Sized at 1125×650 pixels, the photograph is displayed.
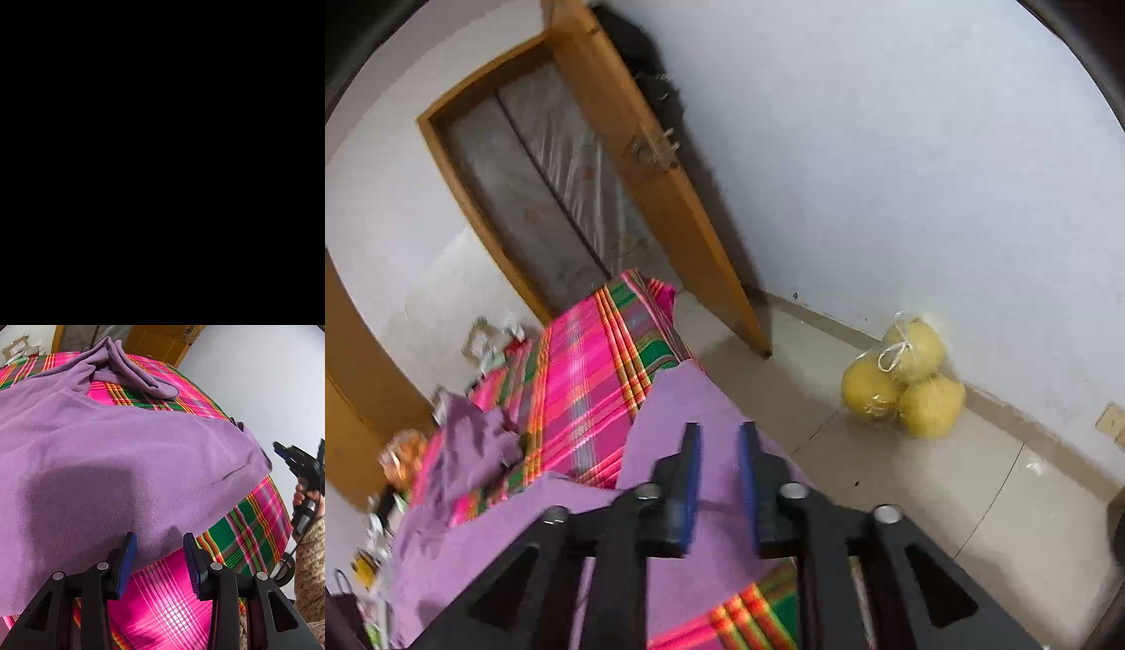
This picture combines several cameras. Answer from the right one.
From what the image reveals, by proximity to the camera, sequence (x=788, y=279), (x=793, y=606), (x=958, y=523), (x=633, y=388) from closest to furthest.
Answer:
(x=793, y=606) < (x=633, y=388) < (x=958, y=523) < (x=788, y=279)

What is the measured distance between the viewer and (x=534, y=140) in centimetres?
123.1

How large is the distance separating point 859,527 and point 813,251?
988 mm

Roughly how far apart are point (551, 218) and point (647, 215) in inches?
23.39

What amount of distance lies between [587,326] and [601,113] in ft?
3.69

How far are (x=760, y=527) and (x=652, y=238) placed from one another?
198.6cm

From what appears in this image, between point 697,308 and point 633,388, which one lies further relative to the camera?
point 697,308

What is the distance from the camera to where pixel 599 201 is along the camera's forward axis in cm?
159.6

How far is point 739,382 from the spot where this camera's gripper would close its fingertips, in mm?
1114

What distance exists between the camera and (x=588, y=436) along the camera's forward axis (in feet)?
0.83

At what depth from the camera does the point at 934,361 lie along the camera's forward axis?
0.62m

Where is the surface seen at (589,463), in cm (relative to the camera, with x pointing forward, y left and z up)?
(22.6, 11.0, -9.5)

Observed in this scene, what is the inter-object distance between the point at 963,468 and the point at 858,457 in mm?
326

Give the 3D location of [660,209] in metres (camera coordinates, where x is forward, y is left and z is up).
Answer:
(1.200, 0.263, 0.593)

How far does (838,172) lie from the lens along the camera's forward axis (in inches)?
24.54

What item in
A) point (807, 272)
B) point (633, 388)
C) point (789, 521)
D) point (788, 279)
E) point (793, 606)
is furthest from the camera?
point (788, 279)

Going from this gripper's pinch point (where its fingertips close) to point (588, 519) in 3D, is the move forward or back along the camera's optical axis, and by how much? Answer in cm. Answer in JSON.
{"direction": "back", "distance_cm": 6.0}

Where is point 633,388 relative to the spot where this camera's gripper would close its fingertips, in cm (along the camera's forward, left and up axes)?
(14.8, 8.4, 0.0)

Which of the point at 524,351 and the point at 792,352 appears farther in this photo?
the point at 792,352

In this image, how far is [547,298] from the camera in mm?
1642

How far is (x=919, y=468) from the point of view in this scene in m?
0.67

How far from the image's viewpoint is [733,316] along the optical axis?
1256 millimetres

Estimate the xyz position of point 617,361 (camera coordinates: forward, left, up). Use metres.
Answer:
(0.329, 0.116, -0.015)

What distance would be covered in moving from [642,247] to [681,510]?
196.2 cm

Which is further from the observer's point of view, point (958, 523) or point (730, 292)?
point (730, 292)

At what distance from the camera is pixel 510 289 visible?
4.278ft

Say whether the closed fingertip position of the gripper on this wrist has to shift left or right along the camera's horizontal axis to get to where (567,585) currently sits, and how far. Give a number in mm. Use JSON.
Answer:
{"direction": "left", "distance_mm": 38}
